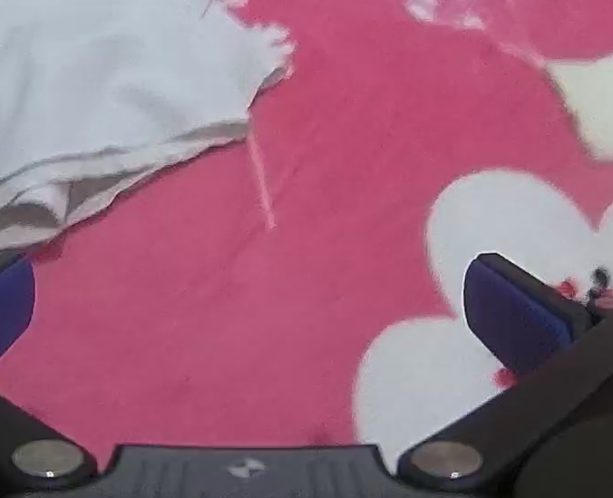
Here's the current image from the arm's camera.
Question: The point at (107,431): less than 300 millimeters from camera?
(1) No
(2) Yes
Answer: (2) Yes

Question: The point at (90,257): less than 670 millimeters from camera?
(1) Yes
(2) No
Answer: (1) Yes

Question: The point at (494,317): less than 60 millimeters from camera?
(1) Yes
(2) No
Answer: (2) No

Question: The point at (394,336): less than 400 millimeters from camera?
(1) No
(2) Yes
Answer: (2) Yes

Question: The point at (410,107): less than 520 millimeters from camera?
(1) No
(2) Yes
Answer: (2) Yes

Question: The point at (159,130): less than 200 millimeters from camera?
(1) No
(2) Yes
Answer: (1) No

